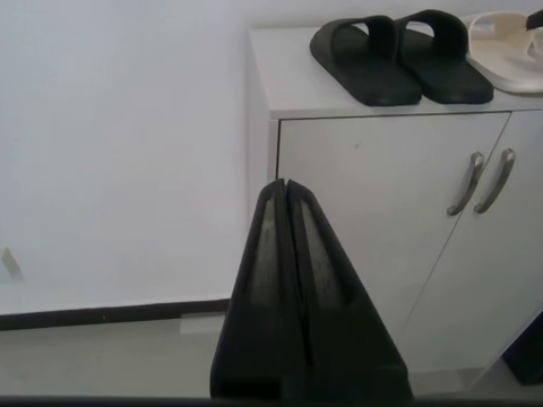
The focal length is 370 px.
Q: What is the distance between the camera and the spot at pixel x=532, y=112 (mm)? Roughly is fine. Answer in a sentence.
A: The camera is 432 millimeters from the spot at pixel x=532, y=112.
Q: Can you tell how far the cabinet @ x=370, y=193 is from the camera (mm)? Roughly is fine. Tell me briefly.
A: Somewhere near 472 millimeters.
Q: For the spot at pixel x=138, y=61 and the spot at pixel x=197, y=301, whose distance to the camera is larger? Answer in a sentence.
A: The spot at pixel x=197, y=301 is deeper.
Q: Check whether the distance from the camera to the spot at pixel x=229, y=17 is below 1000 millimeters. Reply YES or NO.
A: YES.
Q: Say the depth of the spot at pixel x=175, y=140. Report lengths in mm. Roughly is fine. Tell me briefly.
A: Maybe 726 millimeters.
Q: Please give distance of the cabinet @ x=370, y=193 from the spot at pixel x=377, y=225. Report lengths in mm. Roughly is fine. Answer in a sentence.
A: It comes to 66 millimeters.
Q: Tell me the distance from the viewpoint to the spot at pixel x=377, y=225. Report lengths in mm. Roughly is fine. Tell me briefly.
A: Somewhere near 517 millimeters.
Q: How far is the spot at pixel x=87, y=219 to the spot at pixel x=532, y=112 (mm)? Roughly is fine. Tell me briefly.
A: Estimated: 831 millimeters.
